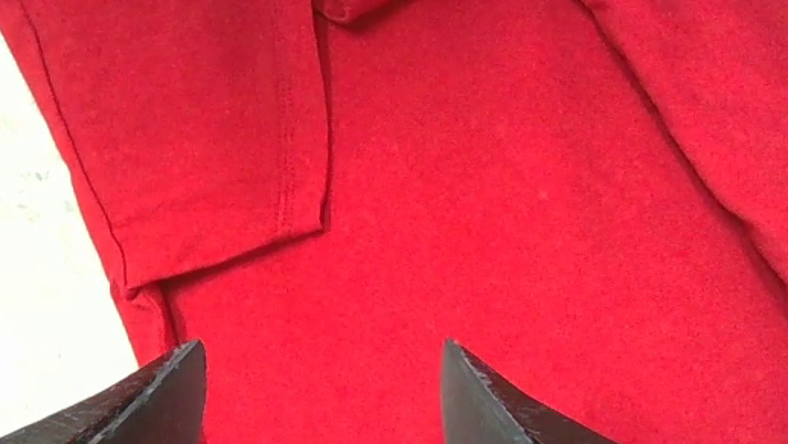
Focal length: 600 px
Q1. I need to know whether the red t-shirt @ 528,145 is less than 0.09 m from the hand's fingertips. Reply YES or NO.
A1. NO

